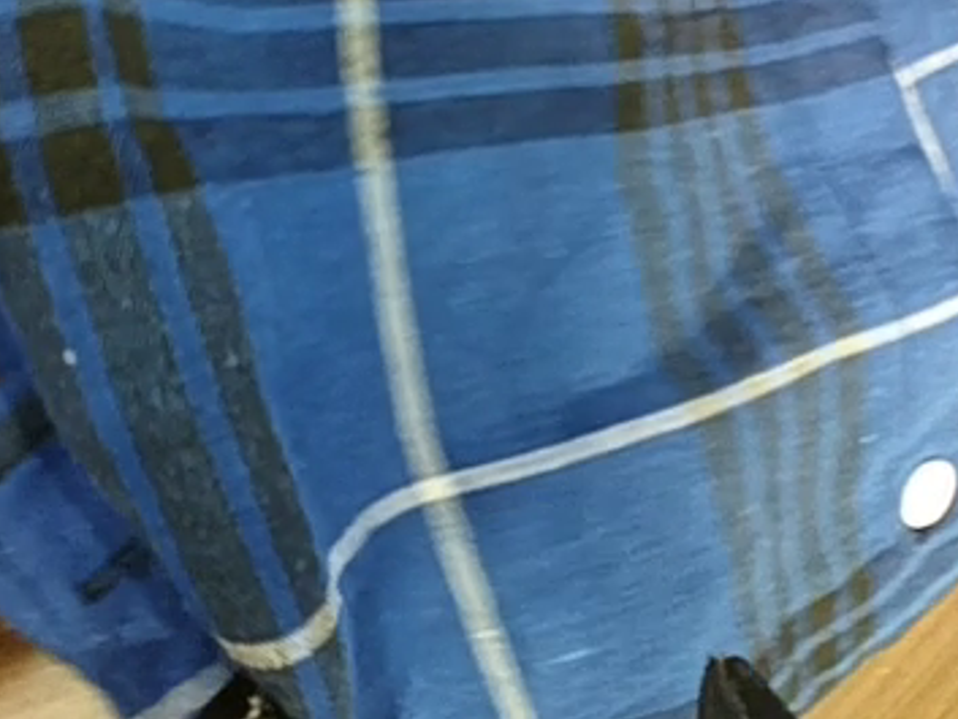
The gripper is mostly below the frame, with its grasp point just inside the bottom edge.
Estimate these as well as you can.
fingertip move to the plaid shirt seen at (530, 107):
0 centimetres right; 5 centimetres up; 6 centimetres forward.
